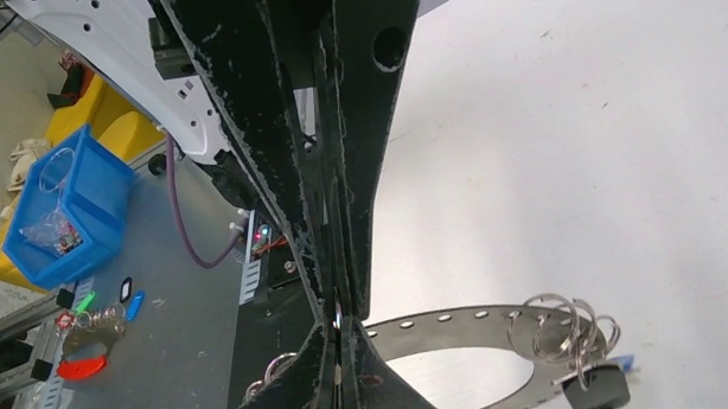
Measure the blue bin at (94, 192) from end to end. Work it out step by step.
Physical size ≈ 24.5 cm
Opposite edges: (18, 267), (121, 161)
Apparent size = √((121 - 18)² + (267 - 161)²) = 148 px
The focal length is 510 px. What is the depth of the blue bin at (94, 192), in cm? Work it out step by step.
Distance from the camera = focal length · physical size / apparent size = 510 · 24.5 / 148 = 84.4 cm
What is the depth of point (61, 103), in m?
2.999
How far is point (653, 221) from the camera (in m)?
0.382
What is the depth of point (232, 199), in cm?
56.5
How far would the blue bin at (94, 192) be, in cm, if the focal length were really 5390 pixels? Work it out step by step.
Distance from the camera = focal length · physical size / apparent size = 5390 · 24.5 / 148 = 892.3 cm
